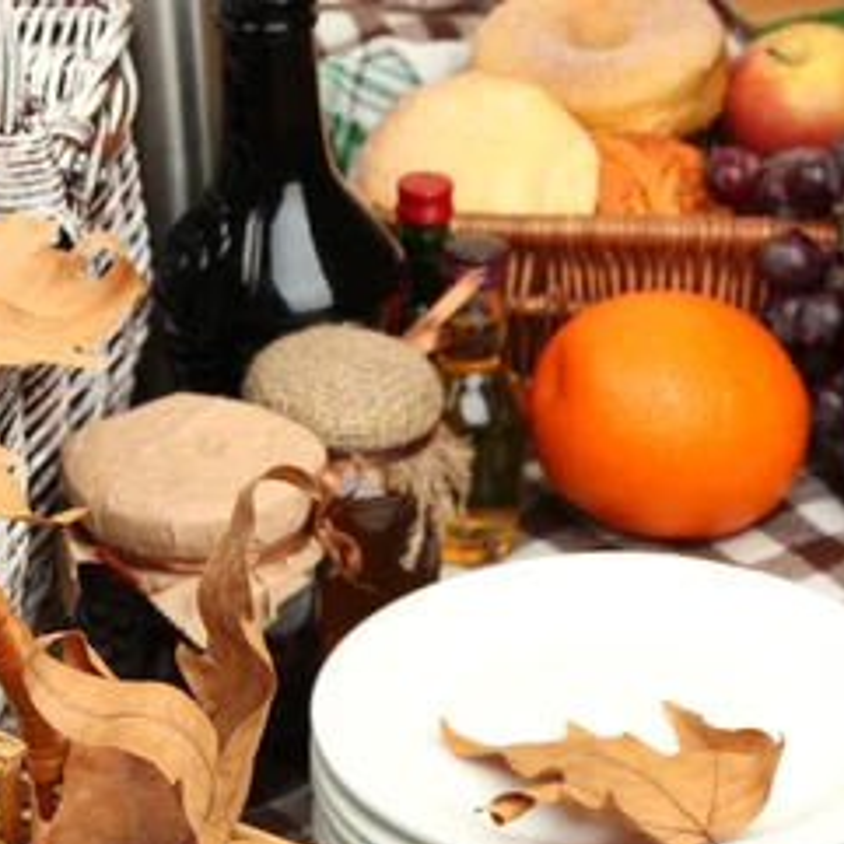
The jar with cloth lid at <176, 534> is at a depth of 863 mm.
Lengthwise, the jar with cloth lid at <176, 534> comes in at around 104 mm.
The image puts the small glass bottle at <485, 404> at a depth of 1014 mm.
A grasp on the jar with cloth lid at <176, 534> requires a jaw opening of about 66 mm.
Measured in 3D, the distance from the white ceramic plate at <621, 688> to the jar with cloth lid at <176, 534> is 132 mm.
Seen from the camera, the white ceramic plate at <621, 688> lies at a depth of 920 mm.
